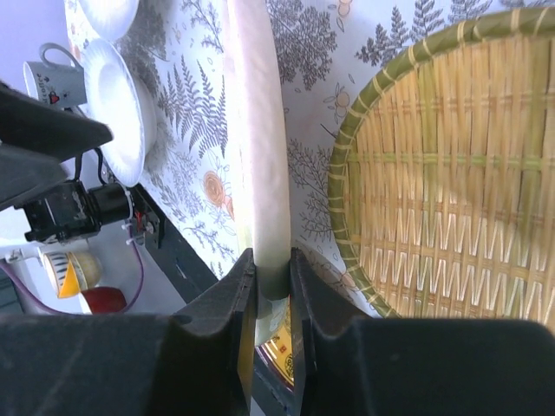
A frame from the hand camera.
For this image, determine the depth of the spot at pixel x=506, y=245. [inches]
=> About 6.6 in from the camera.
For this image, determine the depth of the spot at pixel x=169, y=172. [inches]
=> About 17.4 in from the camera.
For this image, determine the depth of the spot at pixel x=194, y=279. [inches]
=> About 18.7 in from the camera.
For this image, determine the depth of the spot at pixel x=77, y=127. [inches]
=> About 10.0 in from the camera.
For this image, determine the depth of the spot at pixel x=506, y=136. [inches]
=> About 6.0 in from the camera.
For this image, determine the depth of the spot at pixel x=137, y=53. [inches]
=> About 16.4 in from the camera.
